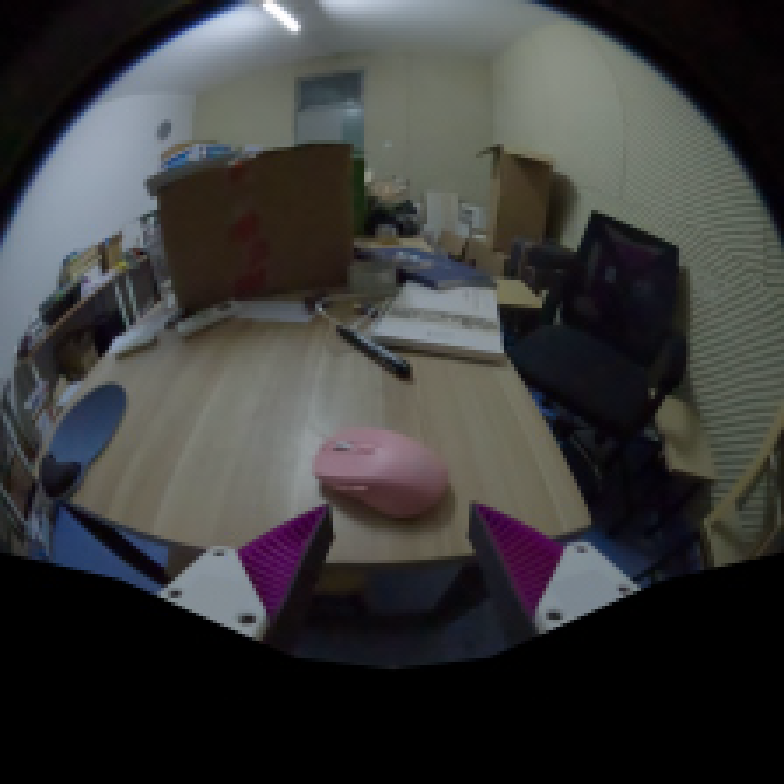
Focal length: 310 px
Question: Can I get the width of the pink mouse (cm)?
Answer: approx. 6 cm

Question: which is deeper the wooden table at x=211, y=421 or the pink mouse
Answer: the wooden table

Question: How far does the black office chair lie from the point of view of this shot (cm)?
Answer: approx. 93 cm

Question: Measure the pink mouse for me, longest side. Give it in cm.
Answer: approx. 11 cm

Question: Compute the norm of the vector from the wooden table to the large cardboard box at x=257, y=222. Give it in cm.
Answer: approx. 41 cm

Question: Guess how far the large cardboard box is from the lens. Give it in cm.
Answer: approx. 48 cm

